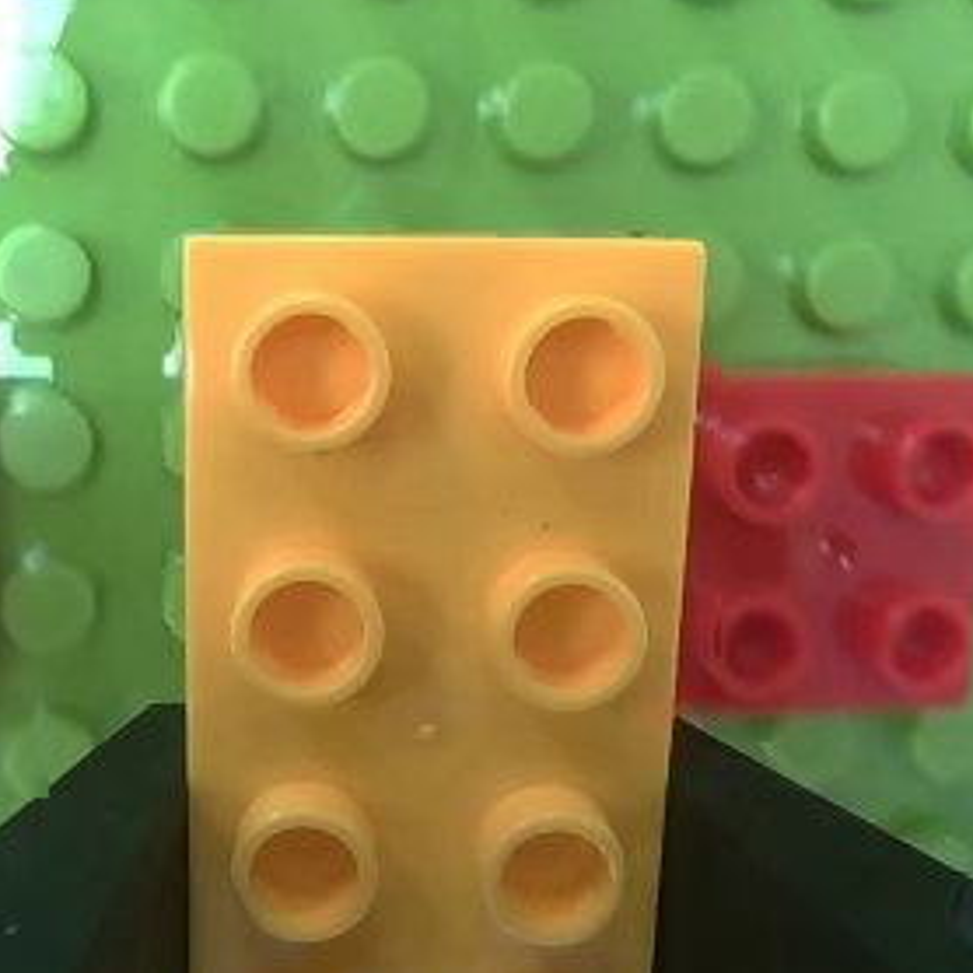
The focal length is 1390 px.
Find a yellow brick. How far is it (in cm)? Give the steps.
Position in the image: (435, 673)
Opposite edges: (187, 693), (674, 701)
Size in the image = sqrt((674 - 187)**2 + (701 - 693)**2) = 487 px
True size ~ 3.2 cm
Depth = focal length * true size / size in the image = 1390 * 3.2 / 487 = 9.1 cm
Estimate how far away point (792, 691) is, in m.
0.13
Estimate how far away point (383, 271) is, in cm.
8.6
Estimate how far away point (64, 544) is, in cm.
14.1
